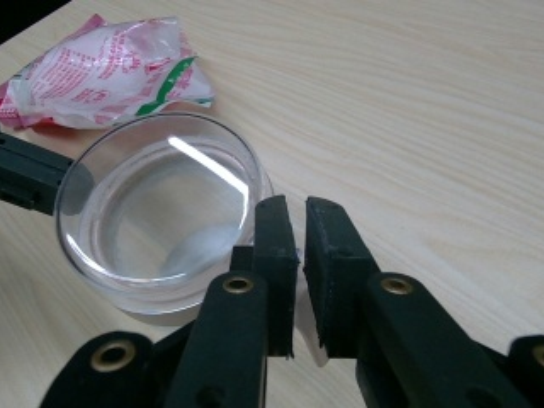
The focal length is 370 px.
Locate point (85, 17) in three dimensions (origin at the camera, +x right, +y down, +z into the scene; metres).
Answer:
(-0.219, -0.219, 0.427)

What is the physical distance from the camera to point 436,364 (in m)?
0.051

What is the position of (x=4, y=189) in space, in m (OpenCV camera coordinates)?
(-0.111, -0.006, 0.150)

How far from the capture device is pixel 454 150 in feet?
0.828

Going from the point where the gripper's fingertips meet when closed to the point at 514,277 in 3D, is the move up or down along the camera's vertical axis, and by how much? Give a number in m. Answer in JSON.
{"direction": "down", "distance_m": 0.034}

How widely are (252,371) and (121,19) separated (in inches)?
18.17

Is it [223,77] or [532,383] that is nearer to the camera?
[532,383]

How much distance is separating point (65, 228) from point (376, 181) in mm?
188

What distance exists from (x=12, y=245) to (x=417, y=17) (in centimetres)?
38.4

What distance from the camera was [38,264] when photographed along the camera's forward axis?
9.83 inches

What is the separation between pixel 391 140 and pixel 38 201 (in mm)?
220

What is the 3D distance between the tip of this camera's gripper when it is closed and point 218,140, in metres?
0.057

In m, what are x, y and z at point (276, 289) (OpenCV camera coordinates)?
(0.001, 0.018, 0.077)

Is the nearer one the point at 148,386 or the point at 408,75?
the point at 148,386

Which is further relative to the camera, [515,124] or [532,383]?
[515,124]

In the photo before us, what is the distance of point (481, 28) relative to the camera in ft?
1.038

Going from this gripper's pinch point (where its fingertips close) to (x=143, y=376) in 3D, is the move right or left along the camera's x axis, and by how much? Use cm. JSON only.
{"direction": "left", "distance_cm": 2.5}

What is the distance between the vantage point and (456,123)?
26.5 centimetres

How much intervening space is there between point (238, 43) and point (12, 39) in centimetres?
28.4

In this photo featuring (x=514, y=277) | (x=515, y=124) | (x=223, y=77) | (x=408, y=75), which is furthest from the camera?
(x=223, y=77)

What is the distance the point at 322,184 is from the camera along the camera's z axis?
252 millimetres

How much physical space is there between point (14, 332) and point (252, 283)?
22.9 centimetres

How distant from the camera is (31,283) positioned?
0.243 metres

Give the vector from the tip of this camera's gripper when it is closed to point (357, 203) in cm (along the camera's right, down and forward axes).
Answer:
(4.9, -0.7, 12.8)

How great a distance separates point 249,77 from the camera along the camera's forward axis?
32.4 centimetres

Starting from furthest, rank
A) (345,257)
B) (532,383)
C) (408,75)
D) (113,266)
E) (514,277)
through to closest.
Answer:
(408,75), (514,277), (113,266), (345,257), (532,383)

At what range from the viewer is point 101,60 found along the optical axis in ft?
0.948
